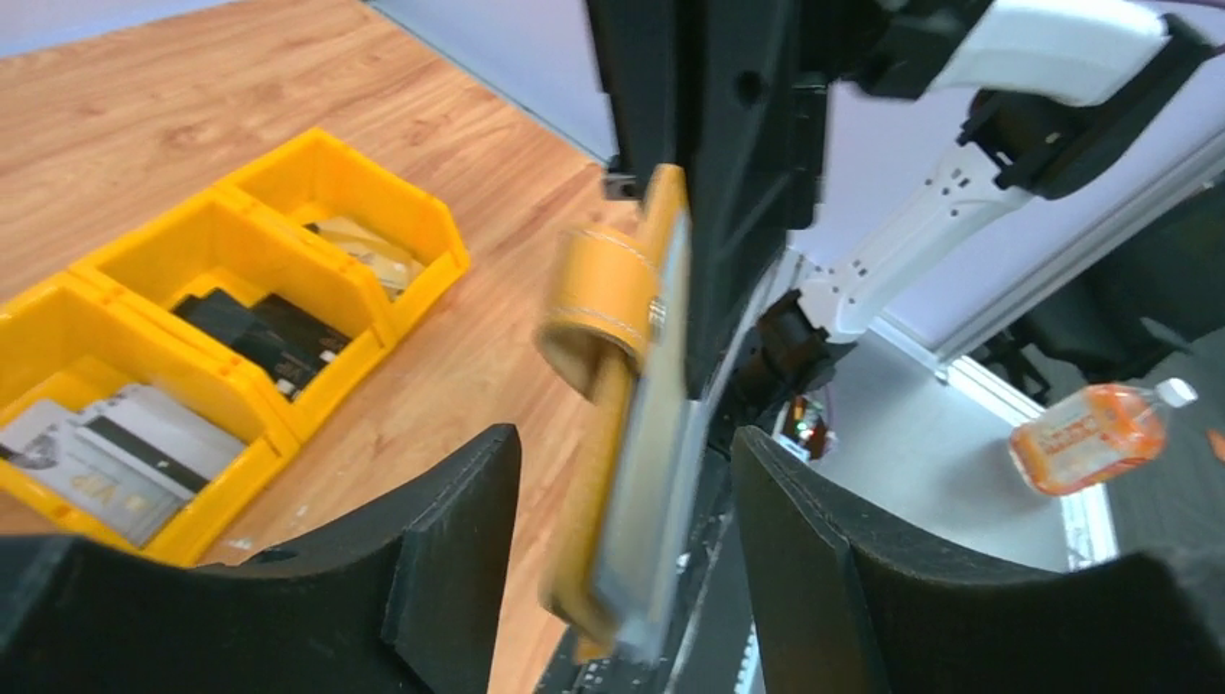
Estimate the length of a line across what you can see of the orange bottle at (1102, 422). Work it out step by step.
Real size ≈ 10.8 cm
Edges: (1087, 386), (1123, 471)
Apparent size = √((1123 − 1087)² + (471 − 386)²) = 92 px
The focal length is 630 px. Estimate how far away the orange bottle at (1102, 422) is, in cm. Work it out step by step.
Depth = focal length × real size ÷ apparent size = 630 × 10.8 ÷ 92 = 74.0 cm
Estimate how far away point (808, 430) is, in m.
0.716
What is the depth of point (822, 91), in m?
0.184
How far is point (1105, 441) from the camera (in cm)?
74.0
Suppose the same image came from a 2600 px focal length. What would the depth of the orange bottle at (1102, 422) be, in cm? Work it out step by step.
Depth = focal length × real size ÷ apparent size = 2600 × 10.8 ÷ 92 = 305.2 cm
